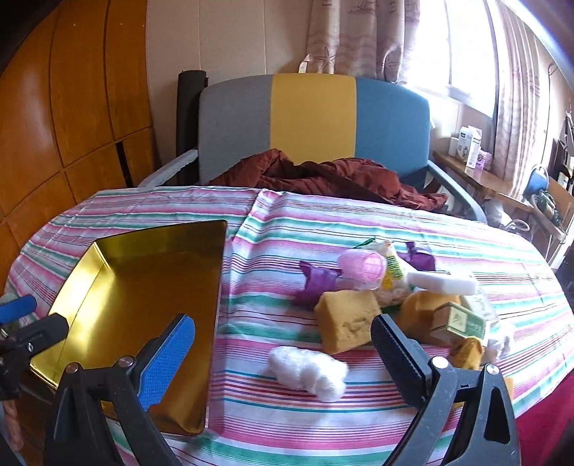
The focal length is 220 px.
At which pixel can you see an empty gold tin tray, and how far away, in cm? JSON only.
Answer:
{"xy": [144, 298], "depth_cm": 27.0}

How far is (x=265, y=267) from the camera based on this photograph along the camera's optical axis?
312 mm

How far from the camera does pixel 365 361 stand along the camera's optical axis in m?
0.201

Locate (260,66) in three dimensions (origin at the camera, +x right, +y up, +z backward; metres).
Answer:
(-0.119, 1.010, -0.897)

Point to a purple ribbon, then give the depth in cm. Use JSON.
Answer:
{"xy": [316, 281], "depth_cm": 25.2}

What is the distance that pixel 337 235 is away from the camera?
1.228ft

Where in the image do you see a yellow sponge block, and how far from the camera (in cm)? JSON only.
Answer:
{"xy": [346, 324], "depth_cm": 20.2}

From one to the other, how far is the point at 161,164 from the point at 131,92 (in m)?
0.600

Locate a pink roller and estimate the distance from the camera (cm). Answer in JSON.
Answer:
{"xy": [364, 269], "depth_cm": 23.5}

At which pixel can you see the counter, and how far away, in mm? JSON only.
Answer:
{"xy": [273, 222], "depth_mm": 404}

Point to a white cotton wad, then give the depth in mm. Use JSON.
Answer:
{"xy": [309, 373], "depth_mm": 164}

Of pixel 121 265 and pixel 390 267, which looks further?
pixel 121 265

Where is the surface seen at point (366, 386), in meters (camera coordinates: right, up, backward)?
(0.085, -0.136, -0.179)

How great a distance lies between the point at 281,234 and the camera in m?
0.371

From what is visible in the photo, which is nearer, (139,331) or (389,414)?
(389,414)

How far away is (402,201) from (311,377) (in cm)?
50.8

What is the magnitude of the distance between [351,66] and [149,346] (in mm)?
1258

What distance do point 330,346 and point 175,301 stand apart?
203 mm

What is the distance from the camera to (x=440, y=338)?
0.170m

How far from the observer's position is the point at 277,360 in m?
0.177

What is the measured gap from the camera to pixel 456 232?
1.275 feet

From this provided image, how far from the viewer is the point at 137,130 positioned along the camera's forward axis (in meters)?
1.013

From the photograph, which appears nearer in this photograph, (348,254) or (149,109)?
(348,254)
